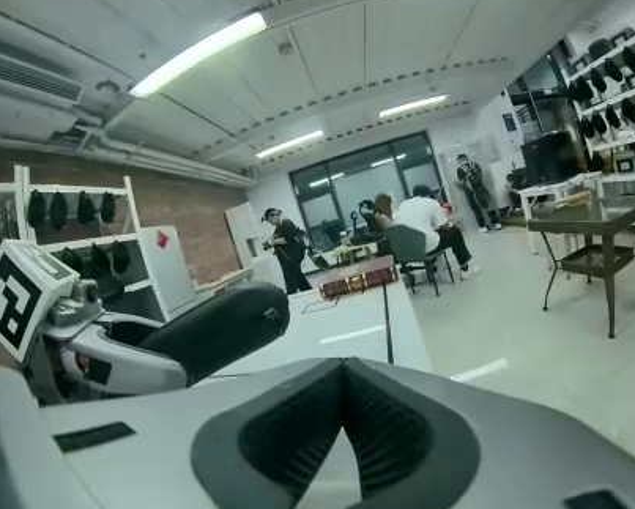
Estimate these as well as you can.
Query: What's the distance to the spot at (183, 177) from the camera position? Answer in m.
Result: Roughly 3.77 m
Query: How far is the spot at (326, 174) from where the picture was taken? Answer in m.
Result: Roughly 4.44 m
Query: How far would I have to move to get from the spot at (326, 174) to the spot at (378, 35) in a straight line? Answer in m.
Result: Roughly 2.64 m
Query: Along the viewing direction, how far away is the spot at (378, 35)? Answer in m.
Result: Roughly 2.01 m
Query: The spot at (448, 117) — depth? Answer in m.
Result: Roughly 3.91 m
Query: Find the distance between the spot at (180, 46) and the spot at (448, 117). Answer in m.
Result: Roughly 4.63 m
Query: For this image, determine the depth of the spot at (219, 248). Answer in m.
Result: Roughly 4.29 m
